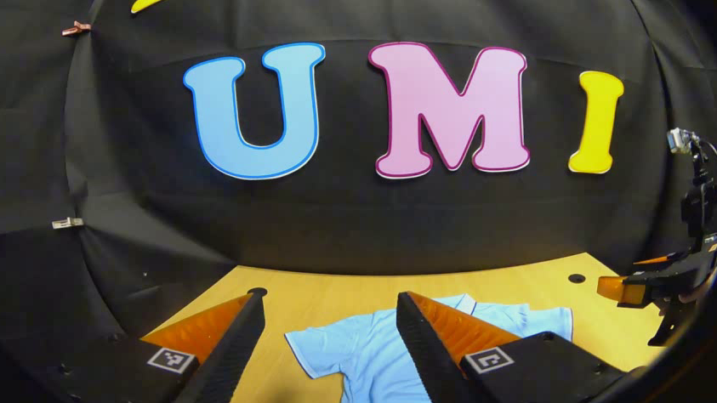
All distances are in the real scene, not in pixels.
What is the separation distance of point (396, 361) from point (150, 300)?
2.379ft

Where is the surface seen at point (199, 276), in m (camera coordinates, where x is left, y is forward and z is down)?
(0.469, 0.694, 0.272)

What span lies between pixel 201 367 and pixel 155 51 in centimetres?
79.6

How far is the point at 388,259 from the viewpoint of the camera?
670 millimetres

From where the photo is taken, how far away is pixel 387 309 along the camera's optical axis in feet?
1.823

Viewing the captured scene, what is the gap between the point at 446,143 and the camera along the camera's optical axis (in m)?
0.518

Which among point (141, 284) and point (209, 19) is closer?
point (209, 19)

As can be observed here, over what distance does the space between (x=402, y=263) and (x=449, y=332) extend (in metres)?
0.580

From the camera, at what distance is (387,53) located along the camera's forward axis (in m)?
0.457

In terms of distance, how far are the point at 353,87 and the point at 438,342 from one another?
0.507 m

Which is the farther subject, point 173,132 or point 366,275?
point 366,275

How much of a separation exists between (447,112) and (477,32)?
0.723ft

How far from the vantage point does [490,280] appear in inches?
24.52

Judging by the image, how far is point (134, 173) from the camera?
572 millimetres

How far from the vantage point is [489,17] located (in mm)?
409

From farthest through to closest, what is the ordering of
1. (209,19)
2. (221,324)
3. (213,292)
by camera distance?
(213,292)
(209,19)
(221,324)

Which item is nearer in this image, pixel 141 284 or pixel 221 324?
pixel 221 324

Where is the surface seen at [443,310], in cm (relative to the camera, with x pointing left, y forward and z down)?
(-4.6, 13.0, 6.7)

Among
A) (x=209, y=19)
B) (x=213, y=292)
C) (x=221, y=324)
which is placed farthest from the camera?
(x=213, y=292)

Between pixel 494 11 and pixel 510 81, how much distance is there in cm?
19.1

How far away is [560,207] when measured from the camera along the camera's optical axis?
0.571 metres

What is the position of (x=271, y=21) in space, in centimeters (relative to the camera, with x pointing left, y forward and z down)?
(17.7, 44.0, -43.5)

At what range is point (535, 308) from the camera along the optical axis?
0.472 m
